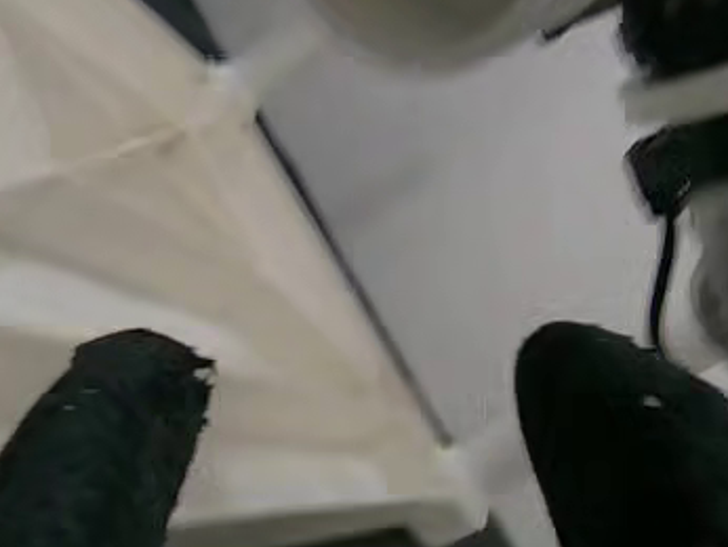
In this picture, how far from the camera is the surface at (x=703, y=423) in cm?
About 7.3 cm.
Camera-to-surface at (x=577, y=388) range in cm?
Looks like 8.8 cm.
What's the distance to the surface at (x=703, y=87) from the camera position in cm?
The depth is 22.9 cm.
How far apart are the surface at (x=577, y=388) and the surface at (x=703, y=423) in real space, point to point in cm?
Roughly 1.7 cm.
